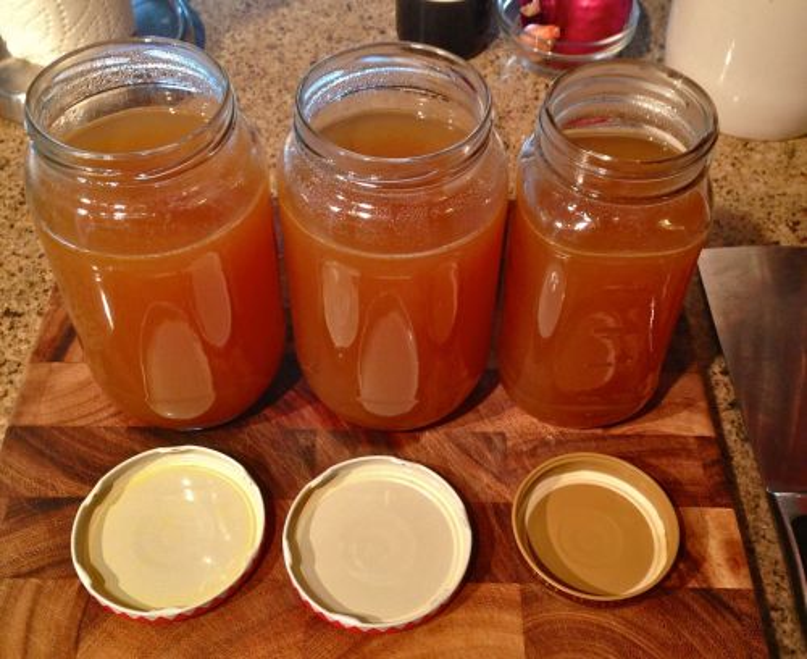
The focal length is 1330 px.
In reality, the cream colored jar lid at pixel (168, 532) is 84 mm wide.
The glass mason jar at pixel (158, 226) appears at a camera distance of 527 mm.
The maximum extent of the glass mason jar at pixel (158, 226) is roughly 162 mm.
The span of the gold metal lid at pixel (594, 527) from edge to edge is 73 mm.
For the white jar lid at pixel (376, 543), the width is 79 mm.
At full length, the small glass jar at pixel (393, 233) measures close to 157 mm.
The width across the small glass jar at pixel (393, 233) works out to 91 mm.
